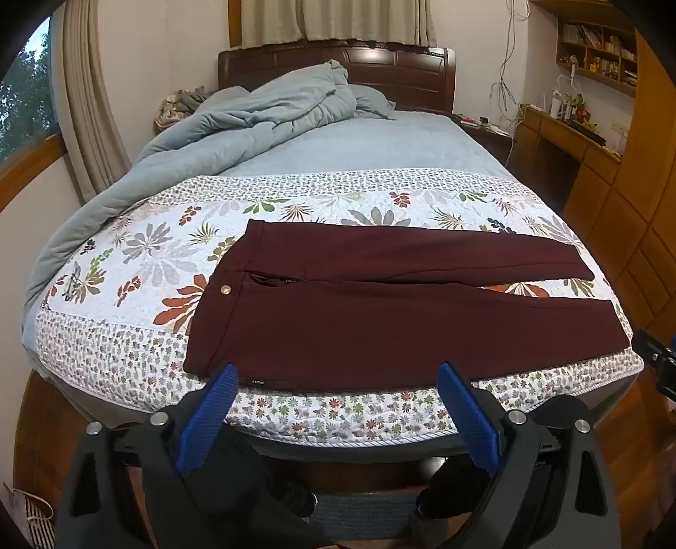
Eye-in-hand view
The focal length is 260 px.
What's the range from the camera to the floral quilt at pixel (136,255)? 51.3cm
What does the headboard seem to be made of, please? Dark, polished wood
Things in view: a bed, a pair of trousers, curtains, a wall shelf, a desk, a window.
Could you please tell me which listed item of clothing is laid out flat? Trousers
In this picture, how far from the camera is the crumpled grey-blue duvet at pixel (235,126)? 99.9cm
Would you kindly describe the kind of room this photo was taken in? It appears to be a bedroom with wooden furniture and a window on the left.
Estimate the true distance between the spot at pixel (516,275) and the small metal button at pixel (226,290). 54.8cm
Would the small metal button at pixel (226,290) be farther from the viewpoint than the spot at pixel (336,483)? no
